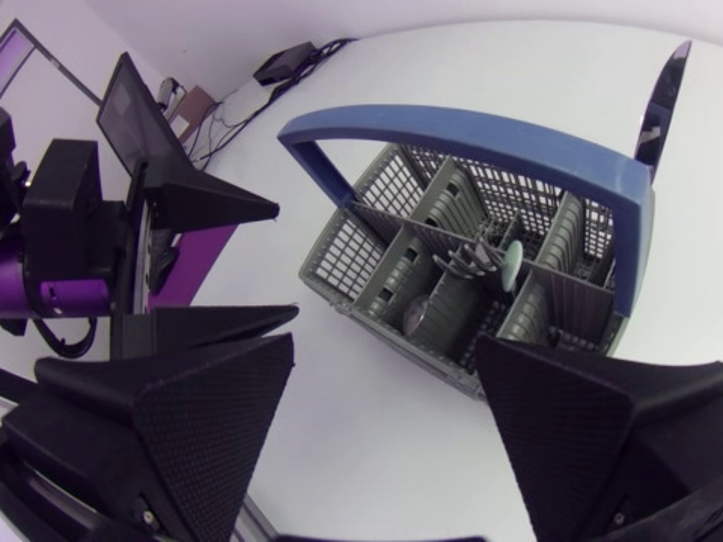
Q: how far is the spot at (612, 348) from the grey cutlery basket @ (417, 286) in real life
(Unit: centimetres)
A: 15.9 centimetres.
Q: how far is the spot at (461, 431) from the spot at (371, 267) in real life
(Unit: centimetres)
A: 17.1 centimetres.
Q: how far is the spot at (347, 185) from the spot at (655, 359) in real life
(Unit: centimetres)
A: 29.1 centimetres.
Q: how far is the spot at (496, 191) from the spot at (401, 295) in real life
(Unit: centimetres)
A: 11.6 centimetres.
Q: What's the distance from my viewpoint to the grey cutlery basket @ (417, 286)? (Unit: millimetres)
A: 269 millimetres.
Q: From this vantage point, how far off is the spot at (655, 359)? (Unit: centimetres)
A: 19.0 centimetres.
